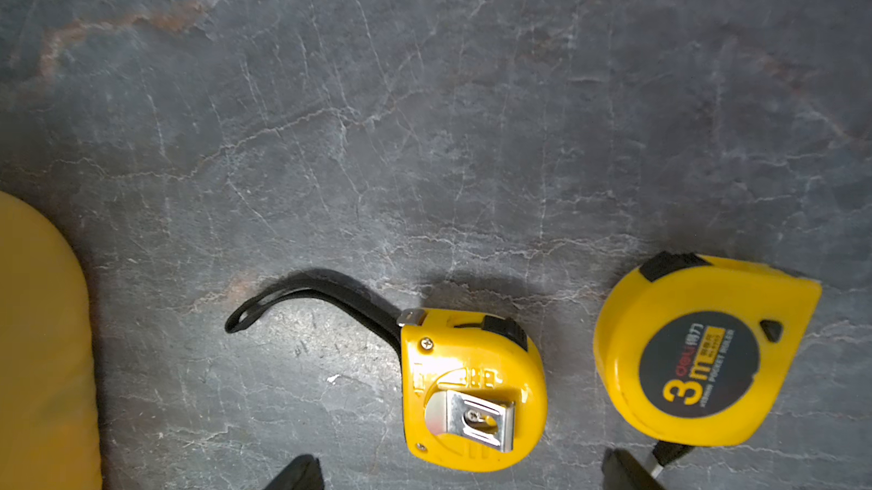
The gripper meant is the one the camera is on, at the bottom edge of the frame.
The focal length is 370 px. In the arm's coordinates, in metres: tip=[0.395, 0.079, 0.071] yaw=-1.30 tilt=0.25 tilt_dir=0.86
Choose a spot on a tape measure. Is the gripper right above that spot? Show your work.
Tape measure: at (701, 320)
Where the gripper would land: (476, 400)
Error right in the picture: about 0.068 m
Error up in the picture: about 0.034 m
Picture right, in the arm's axes = (cos(yaw), sin(yaw)) = (cos(-1.30), sin(-1.30)) = (0.267, -0.964)
Picture up, in the arm's axes = (-sin(yaw), cos(yaw)) = (0.964, 0.267)
Move = error right * picture right + error up * picture up = 0.068 * (0.267, -0.964) + 0.034 * (0.964, 0.267) = (0.051, -0.056) m
Target = tip + move = (0.395, 0.079) + (0.051, -0.056) = (0.446, 0.023) m
Distance to move = sqrt(0.051^2 + (-0.056)^2) = 0.076 m
Lined up (within 0.02 m)? 0.076 >= 0.02, so no
